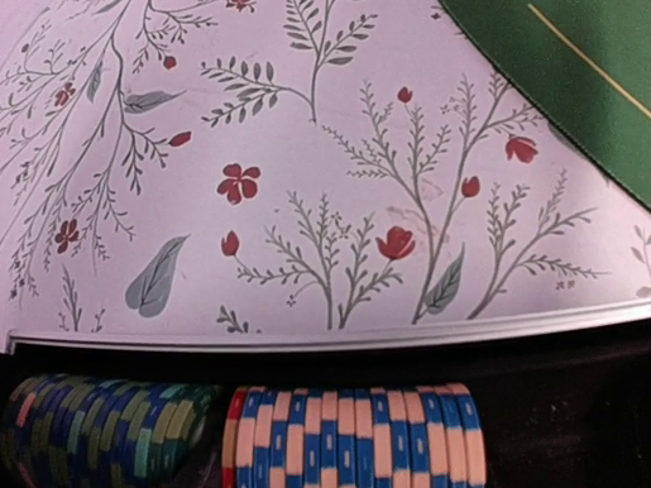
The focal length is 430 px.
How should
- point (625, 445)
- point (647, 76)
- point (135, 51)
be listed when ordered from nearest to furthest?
point (625, 445)
point (647, 76)
point (135, 51)

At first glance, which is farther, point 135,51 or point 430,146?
point 135,51

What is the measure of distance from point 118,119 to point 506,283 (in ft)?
0.572

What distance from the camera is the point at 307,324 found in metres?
0.129

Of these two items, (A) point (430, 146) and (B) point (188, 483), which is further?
(A) point (430, 146)

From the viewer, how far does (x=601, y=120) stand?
5.17 inches

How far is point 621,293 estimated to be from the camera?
112 mm

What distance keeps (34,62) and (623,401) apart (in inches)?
13.28

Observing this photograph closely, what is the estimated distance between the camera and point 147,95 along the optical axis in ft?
0.586

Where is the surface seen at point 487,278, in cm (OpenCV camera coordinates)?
(4.9, 1.1, 12.3)

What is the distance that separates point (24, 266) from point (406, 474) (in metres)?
0.177

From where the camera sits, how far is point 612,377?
9.0cm

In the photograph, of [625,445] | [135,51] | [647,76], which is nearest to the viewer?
[625,445]

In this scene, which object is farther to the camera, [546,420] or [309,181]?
[309,181]

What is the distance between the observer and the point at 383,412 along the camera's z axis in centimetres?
8.0

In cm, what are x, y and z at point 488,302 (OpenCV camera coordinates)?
(4.8, 1.8, 12.1)

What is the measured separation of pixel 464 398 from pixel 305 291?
0.214ft

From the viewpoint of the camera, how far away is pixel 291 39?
0.173 metres

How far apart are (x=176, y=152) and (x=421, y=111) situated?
96mm

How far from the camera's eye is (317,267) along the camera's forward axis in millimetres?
135

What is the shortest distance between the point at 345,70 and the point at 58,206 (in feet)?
0.450

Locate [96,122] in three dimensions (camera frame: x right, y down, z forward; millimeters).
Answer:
(-109, -57, 181)

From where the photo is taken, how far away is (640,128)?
0.127m
